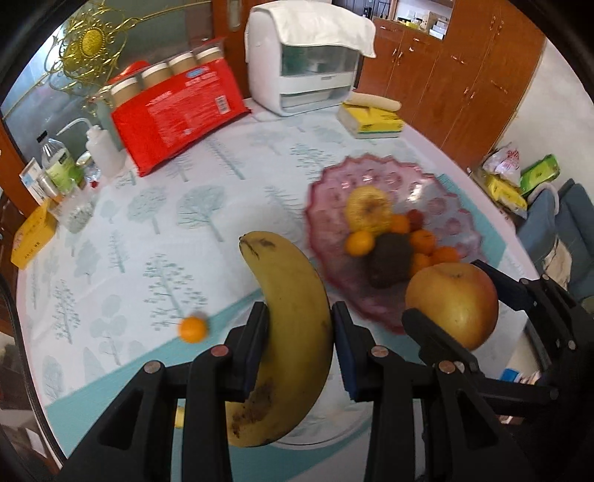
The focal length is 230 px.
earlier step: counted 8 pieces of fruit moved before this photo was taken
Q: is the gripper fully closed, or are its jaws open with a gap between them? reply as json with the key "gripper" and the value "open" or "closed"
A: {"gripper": "open"}
Q: hey which is further back, the white appliance near column 308, row 63 or the dark fruit near column 390, row 256
A: The white appliance
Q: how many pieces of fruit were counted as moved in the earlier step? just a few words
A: 8 pieces of fruit
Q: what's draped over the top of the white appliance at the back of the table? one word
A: cloth
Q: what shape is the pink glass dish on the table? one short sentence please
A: it's a round dish with a scalloped edge.
Q: Depth to the yellow banana near column 293, row 319, please. In centimetres, please.
A: 10.5 centimeters
Q: Kindly provide the distance between the white appliance near column 308, row 63 and the yellow apple near column 368, row 210. In centimetres, please.
A: 38.6 centimeters
